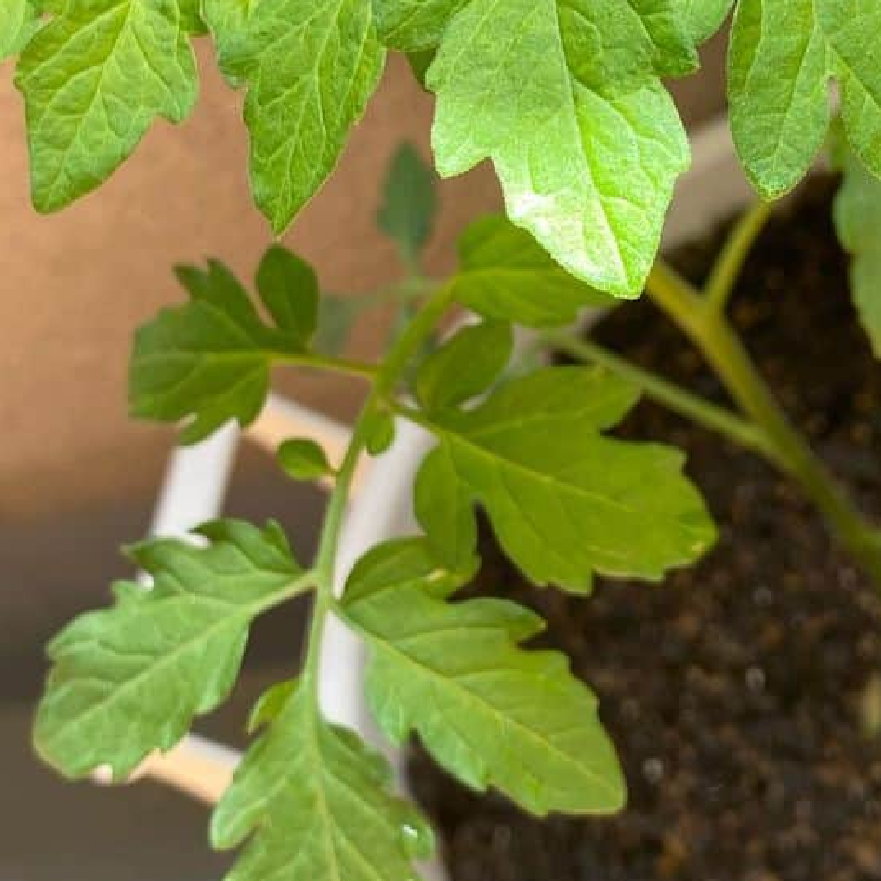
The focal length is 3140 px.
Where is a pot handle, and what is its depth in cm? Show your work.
Pixel: (182, 517)
Endpoints: (173, 786), (266, 401)
Size in pixels = sqrt((266 - 173)^2 + (786 - 401)^2) = 396 px
Physical size ≈ 8.6 cm
Distance from the camera = focal length * physical size / size in pixels = 3140 * 8.6 / 396 = 68.2 cm
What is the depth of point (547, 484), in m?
0.555
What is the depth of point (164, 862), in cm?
91.8
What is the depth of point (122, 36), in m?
0.495
